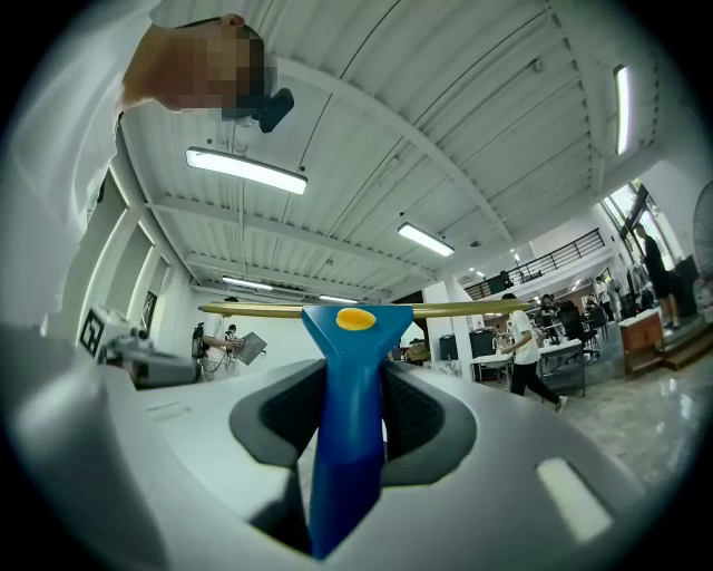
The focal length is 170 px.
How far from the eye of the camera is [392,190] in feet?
6.22

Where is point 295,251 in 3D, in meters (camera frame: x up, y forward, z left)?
(0.592, 3.175, 1.196)

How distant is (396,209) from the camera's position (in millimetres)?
2198

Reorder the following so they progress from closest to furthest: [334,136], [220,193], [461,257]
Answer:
[334,136]
[220,193]
[461,257]

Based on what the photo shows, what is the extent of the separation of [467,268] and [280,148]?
12.665 feet

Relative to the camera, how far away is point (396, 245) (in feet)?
9.92

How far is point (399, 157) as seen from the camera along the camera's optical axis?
1.50 meters

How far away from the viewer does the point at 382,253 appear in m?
3.28

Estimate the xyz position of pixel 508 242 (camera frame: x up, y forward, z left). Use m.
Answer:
(0.752, 2.569, -2.904)

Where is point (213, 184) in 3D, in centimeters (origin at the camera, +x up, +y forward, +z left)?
(124.7, 160.4, 184.2)

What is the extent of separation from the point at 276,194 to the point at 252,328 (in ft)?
14.31

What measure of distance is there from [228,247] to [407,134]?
140.18 inches

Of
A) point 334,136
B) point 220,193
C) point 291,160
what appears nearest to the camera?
point 334,136

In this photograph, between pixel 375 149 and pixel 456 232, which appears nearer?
pixel 375 149

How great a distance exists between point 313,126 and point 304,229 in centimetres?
153.7

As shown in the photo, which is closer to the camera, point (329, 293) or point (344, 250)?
point (344, 250)

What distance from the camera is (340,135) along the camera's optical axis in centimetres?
128.2

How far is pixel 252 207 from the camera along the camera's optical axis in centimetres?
205.5

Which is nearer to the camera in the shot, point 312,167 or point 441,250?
point 312,167

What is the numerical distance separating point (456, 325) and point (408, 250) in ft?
6.22

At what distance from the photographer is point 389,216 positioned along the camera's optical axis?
2.33 m

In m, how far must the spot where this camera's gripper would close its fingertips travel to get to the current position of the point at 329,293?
4.88

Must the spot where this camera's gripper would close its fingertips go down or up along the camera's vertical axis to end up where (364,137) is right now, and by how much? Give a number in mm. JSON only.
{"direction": "up", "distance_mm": 1403}

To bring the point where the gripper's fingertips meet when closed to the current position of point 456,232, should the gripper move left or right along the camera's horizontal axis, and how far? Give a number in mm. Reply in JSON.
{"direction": "right", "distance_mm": 1720}

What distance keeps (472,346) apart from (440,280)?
164.6 cm

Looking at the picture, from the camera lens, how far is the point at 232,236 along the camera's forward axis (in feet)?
8.75

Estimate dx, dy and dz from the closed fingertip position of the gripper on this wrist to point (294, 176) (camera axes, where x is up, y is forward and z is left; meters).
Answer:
(1.026, 1.266, 0.571)
